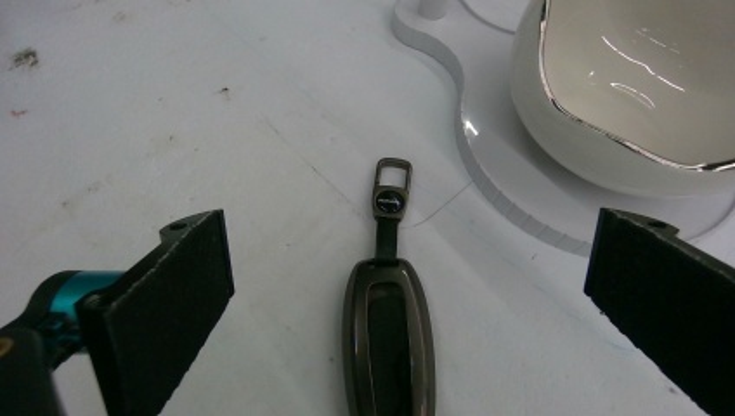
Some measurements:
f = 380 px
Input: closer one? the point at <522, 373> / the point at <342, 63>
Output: The point at <522, 373>.
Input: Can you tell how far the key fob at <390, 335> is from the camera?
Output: Roughly 17.3 cm.
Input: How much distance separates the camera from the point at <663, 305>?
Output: Roughly 6.9 cm.
